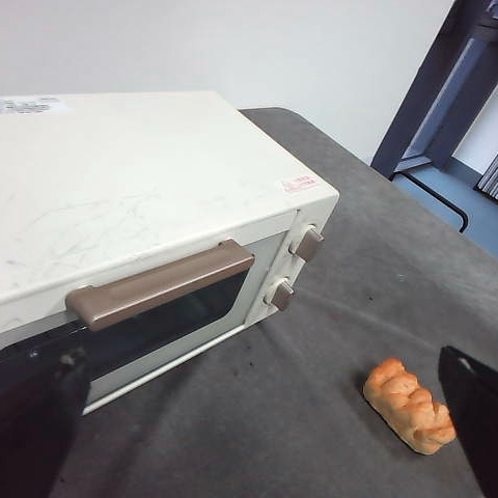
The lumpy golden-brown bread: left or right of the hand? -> Right, as far as I can tell.
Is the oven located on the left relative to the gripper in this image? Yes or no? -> Yes
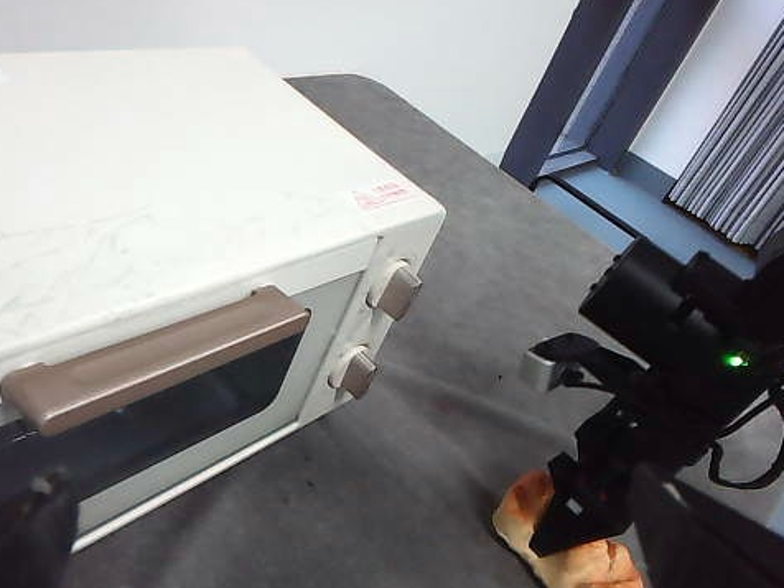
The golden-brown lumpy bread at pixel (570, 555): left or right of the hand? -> Right, as far as I can tell.
